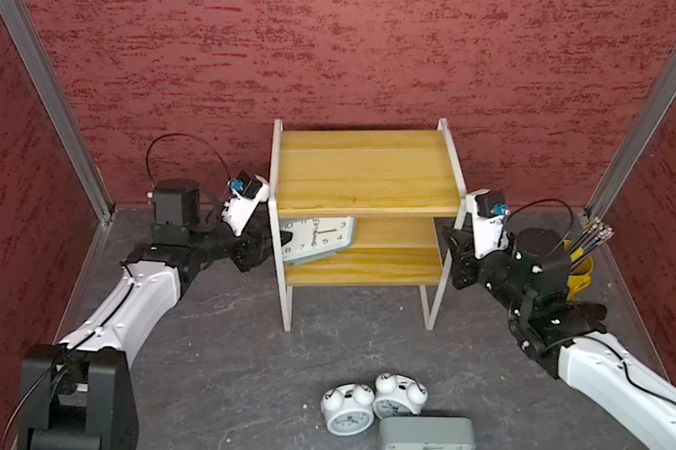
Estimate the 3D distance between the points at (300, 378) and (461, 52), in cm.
67.8
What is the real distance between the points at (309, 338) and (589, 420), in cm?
52.7
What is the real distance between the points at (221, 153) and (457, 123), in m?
0.516
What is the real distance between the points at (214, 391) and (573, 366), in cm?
61.9
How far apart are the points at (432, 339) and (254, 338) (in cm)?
35.2
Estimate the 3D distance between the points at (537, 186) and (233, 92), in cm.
72.8
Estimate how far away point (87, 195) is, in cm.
119.9
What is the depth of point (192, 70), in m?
0.992
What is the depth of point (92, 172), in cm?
116.4
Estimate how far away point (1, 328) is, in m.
0.887
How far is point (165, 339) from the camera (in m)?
1.005
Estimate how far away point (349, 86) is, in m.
1.014
